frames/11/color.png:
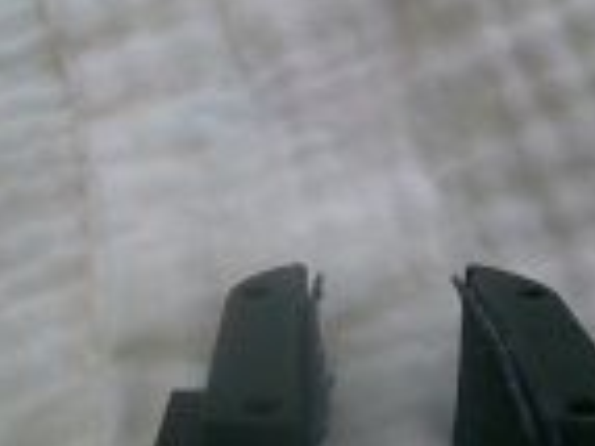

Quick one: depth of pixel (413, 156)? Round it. 11 cm
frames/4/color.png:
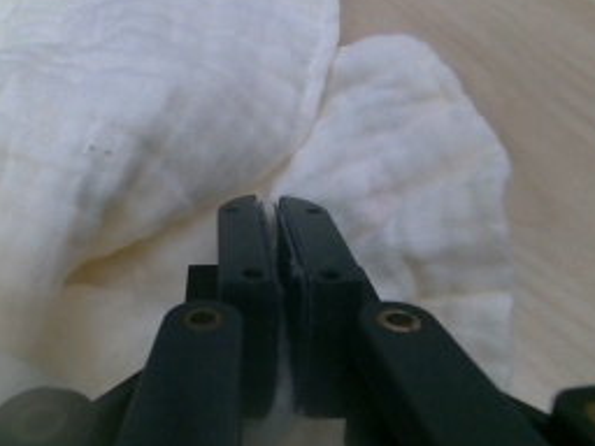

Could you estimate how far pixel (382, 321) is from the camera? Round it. 7 cm
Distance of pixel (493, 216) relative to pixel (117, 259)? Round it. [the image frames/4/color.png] 8 cm
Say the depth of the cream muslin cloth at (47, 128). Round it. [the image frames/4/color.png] 11 cm
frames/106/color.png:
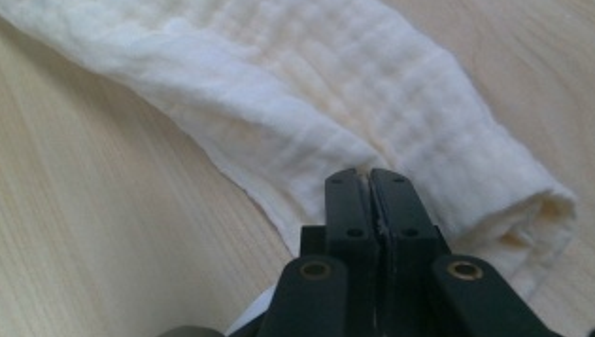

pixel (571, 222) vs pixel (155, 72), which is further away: Pixel (155, 72)
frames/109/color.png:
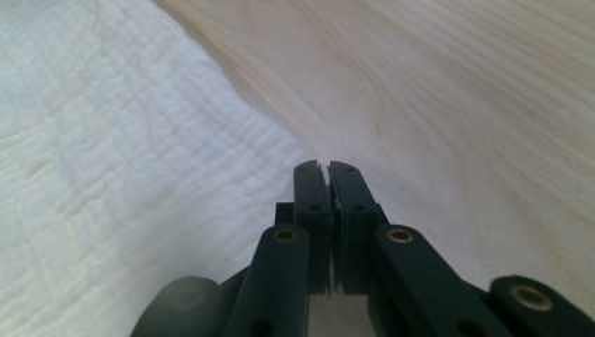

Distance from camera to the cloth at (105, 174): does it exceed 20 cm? Nope
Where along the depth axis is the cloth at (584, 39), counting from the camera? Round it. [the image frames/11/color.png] 12 cm
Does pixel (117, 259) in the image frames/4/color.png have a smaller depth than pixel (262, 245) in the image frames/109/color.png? Nope
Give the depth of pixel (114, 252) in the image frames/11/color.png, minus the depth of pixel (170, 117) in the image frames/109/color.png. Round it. -4 cm
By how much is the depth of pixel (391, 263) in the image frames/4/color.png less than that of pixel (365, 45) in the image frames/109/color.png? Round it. 4 cm
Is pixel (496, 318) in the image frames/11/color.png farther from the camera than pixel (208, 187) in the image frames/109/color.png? Nope
